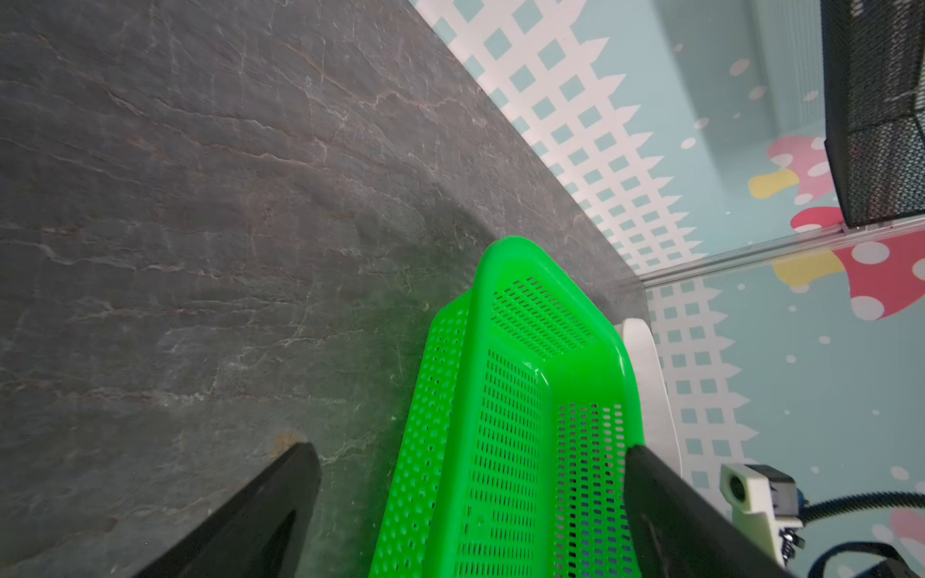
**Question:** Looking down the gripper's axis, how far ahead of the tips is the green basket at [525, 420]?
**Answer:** The gripper's remaining advance to be level with the green basket at [525, 420] is 18.1 cm.

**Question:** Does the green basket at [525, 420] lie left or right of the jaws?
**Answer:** Relative to the gripper, the green basket at [525, 420] is on the right.

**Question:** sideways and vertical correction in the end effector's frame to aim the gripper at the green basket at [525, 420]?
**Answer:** The sideways and vertical offset from the gripper's axis to the green basket at [525, 420] is 6.3 cm right and 19.0 cm down.

